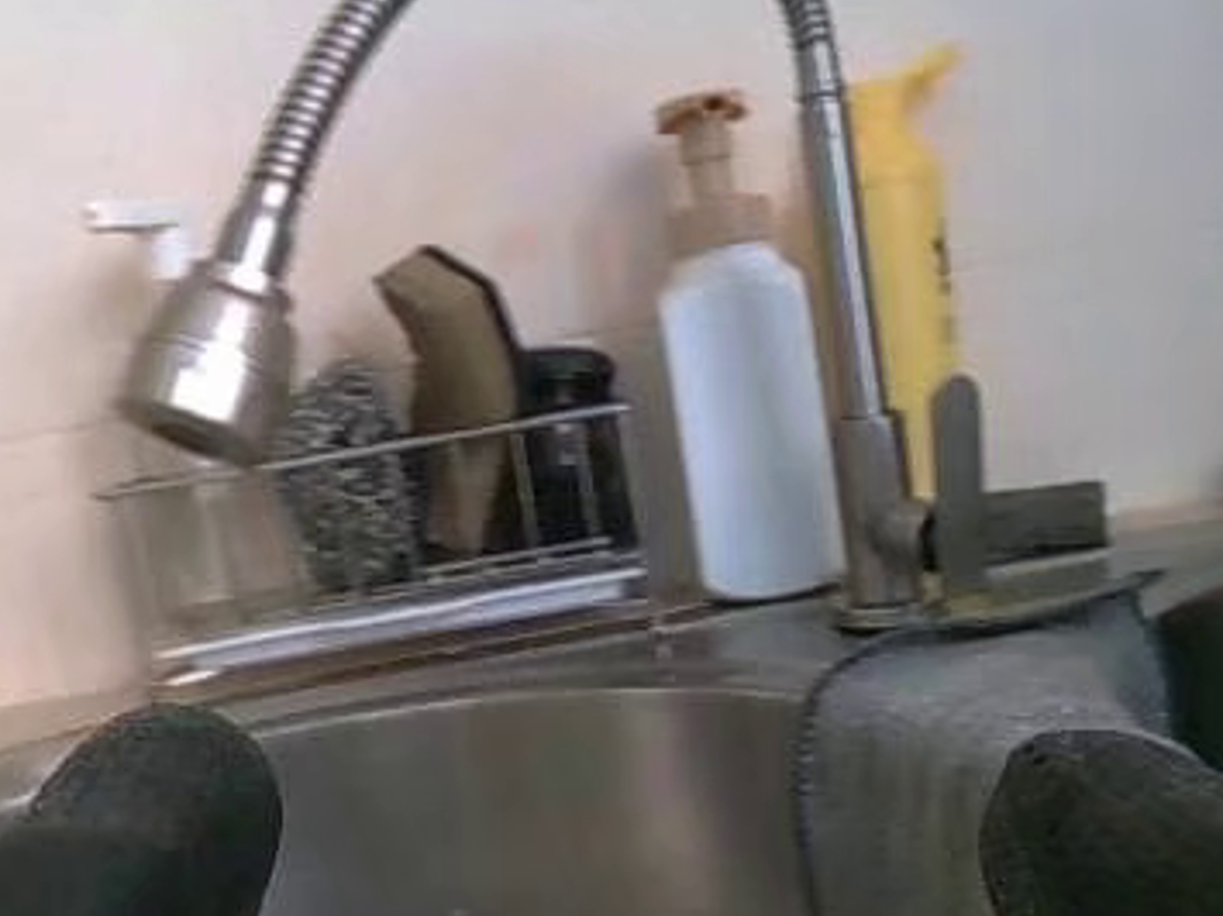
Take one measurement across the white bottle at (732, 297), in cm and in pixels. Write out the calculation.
Actual size ≈ 19.7 cm
Edge pixels: (701, 94), (779, 597)
Apparent size = √((779 − 701)² + (597 − 94)²) = 509 px
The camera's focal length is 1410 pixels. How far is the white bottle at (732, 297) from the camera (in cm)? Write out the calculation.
Depth = focal length × actual size / apparent size = 1410 × 19.7 / 509 = 54.6 cm
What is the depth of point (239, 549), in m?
0.573
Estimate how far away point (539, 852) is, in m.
0.519
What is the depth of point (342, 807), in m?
0.526
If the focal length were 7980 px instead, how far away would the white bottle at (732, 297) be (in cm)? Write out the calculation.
Depth = focal length × actual size / apparent size = 7980 × 19.7 / 509 = 308.9 cm
